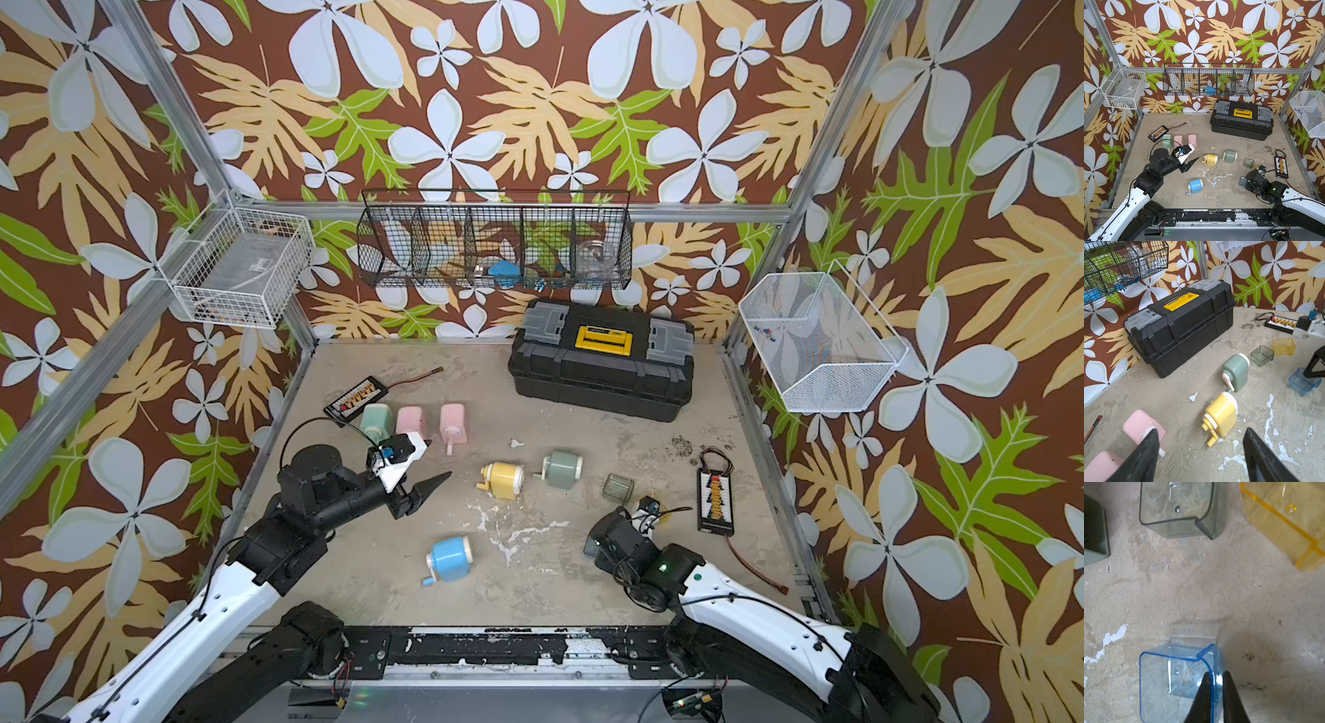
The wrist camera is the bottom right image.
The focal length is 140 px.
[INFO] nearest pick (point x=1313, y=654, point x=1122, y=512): Point x=1313, y=654
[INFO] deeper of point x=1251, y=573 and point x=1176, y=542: Point x=1176, y=542
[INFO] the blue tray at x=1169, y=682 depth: 126 mm
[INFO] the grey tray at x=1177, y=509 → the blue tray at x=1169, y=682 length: 144 mm
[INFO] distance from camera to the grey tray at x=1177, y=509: 121 mm
